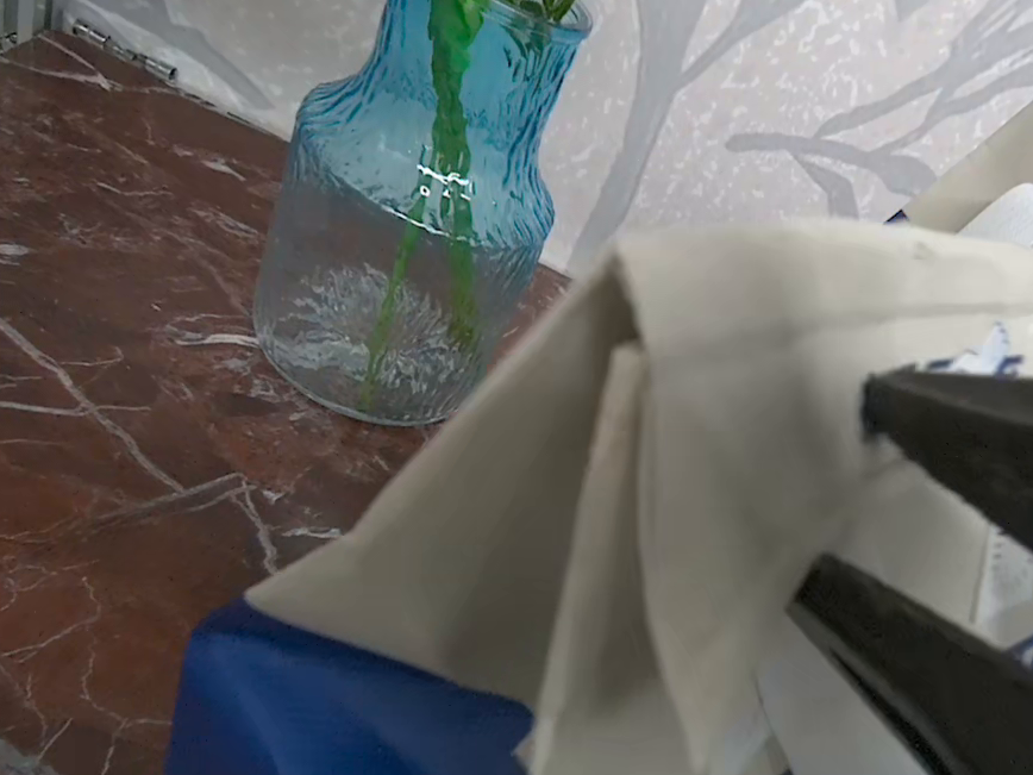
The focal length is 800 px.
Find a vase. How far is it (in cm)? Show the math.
Pixel: (411, 216)
Edges: (316, 398), (508, 2)
Span in the image = √((508 − 316)² + (398 − 2)²) = 440 px
True span ≈ 19.0 cm
Distance = focal length × true span / span in the image = 800 × 19.0 / 440 = 34.5 cm
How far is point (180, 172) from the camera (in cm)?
45.8
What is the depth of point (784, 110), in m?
0.569
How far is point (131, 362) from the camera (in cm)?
35.4
